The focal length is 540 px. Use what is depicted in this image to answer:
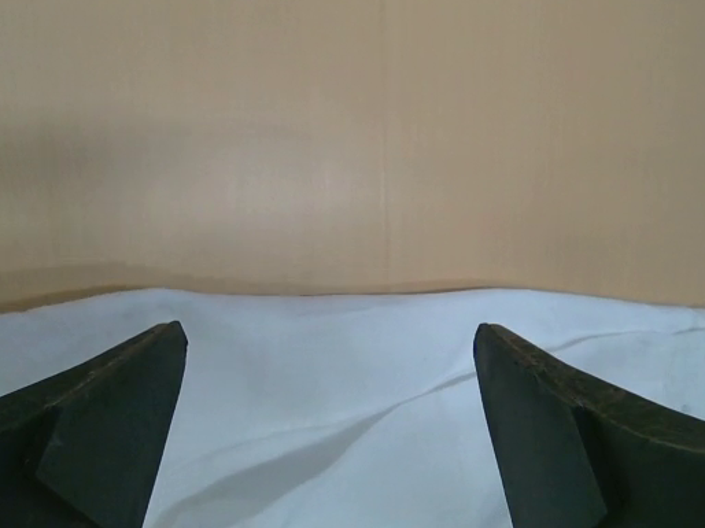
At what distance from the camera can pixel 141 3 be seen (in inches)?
8.16

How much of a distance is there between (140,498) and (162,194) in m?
0.13

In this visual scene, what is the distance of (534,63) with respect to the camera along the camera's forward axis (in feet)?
1.13

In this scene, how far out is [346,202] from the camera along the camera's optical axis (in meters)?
0.27

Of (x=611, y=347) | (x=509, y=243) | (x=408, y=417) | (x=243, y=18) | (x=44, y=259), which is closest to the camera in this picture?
(x=44, y=259)

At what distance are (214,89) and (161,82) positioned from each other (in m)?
0.02

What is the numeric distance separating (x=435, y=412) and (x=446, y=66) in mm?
195

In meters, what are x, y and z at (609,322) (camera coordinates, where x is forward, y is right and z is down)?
(0.410, 0.198, 0.045)

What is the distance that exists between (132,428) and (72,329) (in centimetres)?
10.5

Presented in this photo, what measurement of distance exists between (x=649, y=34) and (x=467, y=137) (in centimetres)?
22.5

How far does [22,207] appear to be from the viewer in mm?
191

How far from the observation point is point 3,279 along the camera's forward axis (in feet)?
0.62

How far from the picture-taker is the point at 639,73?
41.8cm

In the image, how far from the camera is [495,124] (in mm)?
327

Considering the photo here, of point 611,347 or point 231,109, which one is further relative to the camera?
point 611,347

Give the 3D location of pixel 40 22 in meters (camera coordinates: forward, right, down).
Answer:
(0.189, -0.110, -0.085)

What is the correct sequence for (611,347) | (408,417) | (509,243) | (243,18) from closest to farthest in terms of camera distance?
(243,18), (408,417), (509,243), (611,347)

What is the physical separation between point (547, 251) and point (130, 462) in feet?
1.04

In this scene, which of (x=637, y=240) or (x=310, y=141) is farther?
(x=637, y=240)

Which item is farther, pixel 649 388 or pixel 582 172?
pixel 649 388

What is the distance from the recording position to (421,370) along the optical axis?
300mm

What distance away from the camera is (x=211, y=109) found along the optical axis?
0.744 feet

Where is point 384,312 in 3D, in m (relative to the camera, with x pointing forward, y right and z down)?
(0.282, 0.017, 0.025)
